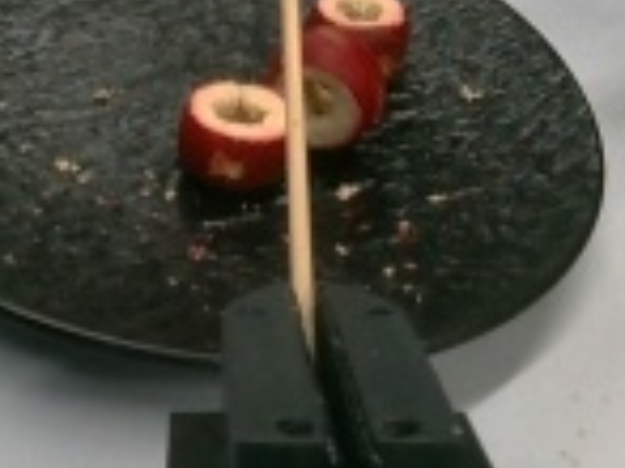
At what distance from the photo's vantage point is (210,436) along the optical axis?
88 millimetres

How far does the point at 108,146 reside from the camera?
233 millimetres

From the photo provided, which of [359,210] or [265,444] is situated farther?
[359,210]

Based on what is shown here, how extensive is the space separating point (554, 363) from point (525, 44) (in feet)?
0.35

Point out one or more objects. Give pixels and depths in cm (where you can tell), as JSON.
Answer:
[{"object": "skewer", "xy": [286, 19]}, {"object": "slices", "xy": [235, 138], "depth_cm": 21.9}]

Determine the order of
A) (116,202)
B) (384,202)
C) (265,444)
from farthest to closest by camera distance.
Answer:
(384,202)
(116,202)
(265,444)

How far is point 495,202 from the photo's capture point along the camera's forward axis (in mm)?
242

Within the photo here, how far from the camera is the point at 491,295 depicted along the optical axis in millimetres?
209

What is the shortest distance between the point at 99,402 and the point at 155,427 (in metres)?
0.01

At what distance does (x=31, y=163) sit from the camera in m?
0.22

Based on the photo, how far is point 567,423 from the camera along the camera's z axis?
0.703 ft

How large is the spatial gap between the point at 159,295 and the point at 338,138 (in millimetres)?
75

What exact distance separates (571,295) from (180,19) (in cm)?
13.9

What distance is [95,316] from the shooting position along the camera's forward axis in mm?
177

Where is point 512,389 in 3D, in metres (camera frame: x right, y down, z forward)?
(0.046, 0.036, 0.218)

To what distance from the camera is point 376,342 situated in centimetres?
9.3

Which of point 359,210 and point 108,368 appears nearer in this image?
point 108,368

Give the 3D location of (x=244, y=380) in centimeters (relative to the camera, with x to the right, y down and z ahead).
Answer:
(-0.7, 1.4, 8.6)
